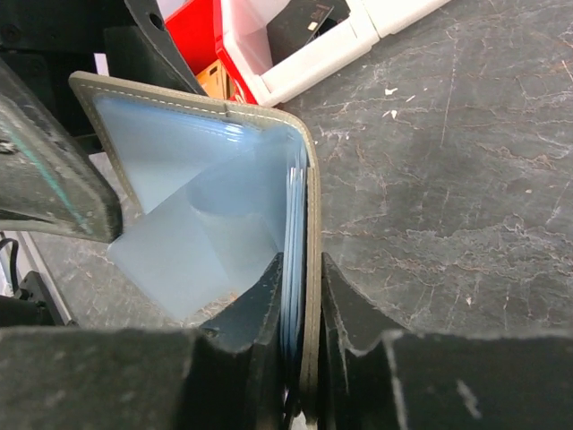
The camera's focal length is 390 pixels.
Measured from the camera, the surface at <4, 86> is 10.4 centimetres away.
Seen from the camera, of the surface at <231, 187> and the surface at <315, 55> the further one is the surface at <315, 55>.
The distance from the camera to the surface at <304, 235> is 9.8 centimetres.
